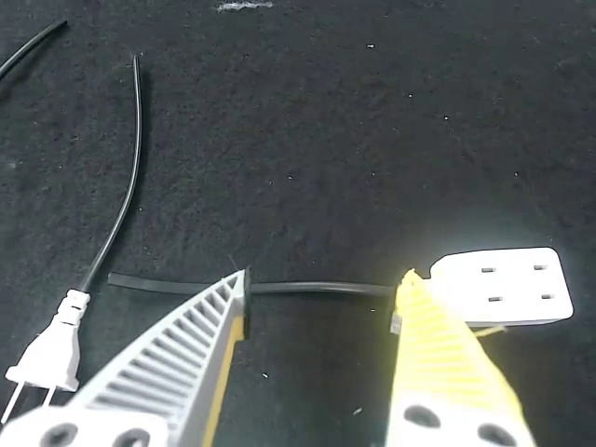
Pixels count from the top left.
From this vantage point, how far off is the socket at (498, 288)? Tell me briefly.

The camera is separated from the socket at (498, 288) by 17.0 centimeters.

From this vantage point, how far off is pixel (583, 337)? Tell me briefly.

The camera is separated from pixel (583, 337) by 18.1 centimeters.

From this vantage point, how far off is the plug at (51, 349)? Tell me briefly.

The camera is separated from the plug at (51, 349) by 16.4 centimeters.

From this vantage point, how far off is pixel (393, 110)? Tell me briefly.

The camera is separated from pixel (393, 110) by 23.0 centimeters.

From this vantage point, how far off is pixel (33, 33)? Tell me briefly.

The camera is separated from pixel (33, 33) by 24.9 centimeters.

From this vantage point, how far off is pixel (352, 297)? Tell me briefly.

The camera is separated from pixel (352, 297) by 18.6 centimeters.

